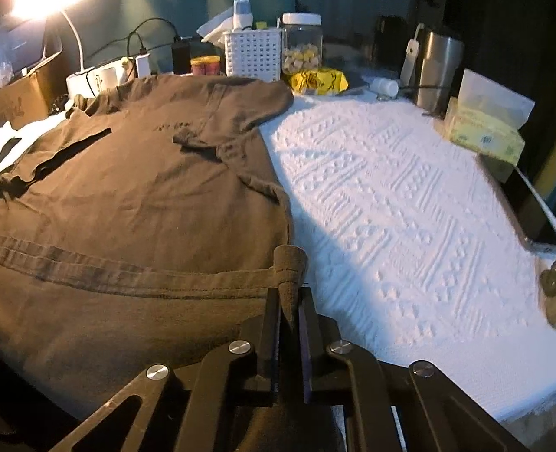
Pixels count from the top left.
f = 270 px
[request] Locate a jar and estimate the distance from the camera (mm).
[reply] (x=302, y=44), 374 mm
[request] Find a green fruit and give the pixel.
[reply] not in the image
[request] dist the point at (x=320, y=324) to the brown shirt seen at (x=125, y=201)? In mm, please.
[reply] 215 mm
[request] Point to a sleeve, then give the depth in mm.
[reply] (x=246, y=101), 361 mm
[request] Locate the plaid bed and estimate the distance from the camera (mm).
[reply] plaid bed not visible
[request] How far back from the lens is the point at (x=418, y=83)? In mm, please.
[reply] 391 mm
